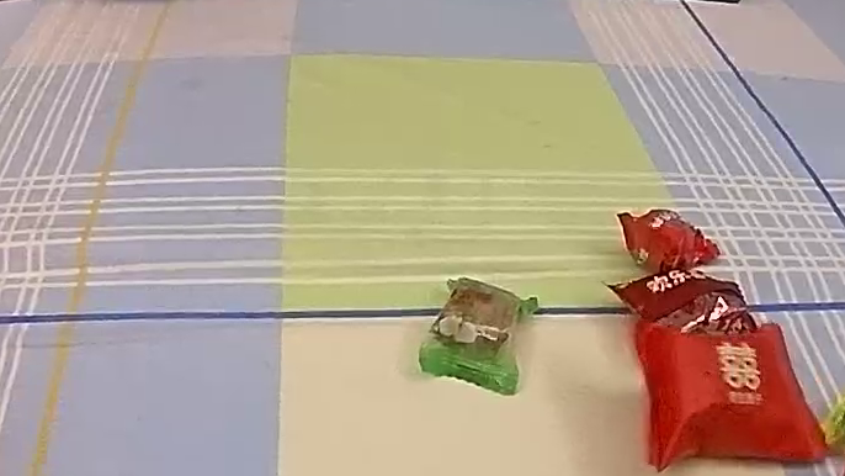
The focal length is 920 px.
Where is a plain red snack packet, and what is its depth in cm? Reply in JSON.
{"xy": [719, 391], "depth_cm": 25.3}
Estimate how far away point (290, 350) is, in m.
0.277
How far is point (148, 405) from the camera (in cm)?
25.4
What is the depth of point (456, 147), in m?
0.365
